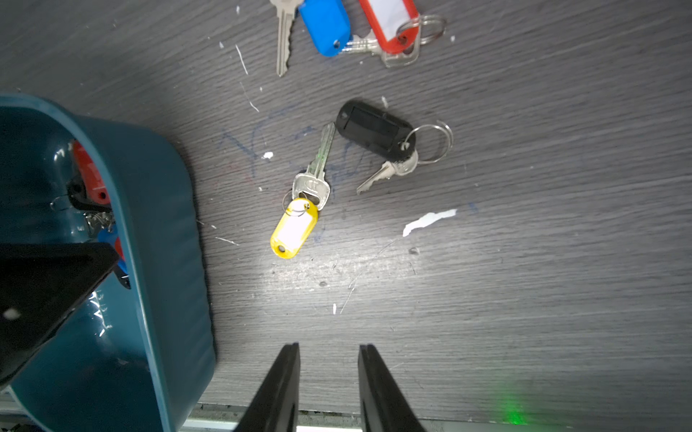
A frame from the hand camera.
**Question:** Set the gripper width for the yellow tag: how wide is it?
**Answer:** 0.9 inches

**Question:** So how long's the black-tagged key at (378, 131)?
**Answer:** 1.9 inches

